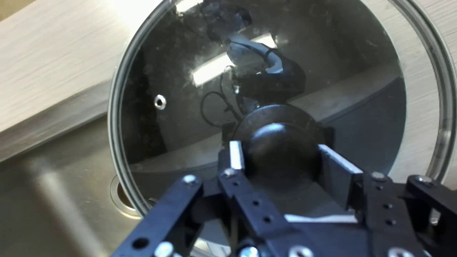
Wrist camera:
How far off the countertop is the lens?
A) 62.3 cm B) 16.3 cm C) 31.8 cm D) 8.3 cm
C) 31.8 cm
